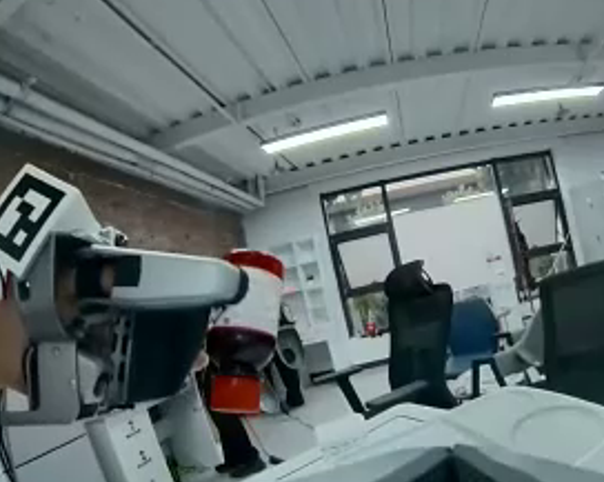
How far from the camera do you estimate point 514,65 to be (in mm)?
2383

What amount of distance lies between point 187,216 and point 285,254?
50.48 inches

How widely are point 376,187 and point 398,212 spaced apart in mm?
434

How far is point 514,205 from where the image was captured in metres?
3.565

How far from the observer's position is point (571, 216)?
10.499ft

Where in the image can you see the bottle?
(249, 332)

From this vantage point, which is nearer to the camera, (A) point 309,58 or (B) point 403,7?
(B) point 403,7

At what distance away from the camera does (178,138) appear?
3.422m

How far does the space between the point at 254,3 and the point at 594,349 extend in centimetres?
270.4

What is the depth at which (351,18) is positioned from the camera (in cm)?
229.3

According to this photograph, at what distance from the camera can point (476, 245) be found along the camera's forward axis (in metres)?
3.708

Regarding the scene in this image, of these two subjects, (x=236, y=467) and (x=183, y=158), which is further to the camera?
(x=183, y=158)

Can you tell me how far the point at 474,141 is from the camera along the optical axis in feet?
12.639

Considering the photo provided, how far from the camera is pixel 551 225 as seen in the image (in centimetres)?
333.9

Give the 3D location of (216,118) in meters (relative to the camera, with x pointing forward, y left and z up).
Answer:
(3.306, 0.832, 1.120)

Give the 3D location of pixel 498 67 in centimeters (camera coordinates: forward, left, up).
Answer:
(243.6, -155.3, 158.4)

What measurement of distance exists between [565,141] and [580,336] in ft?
12.466

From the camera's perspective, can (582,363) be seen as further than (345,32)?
No
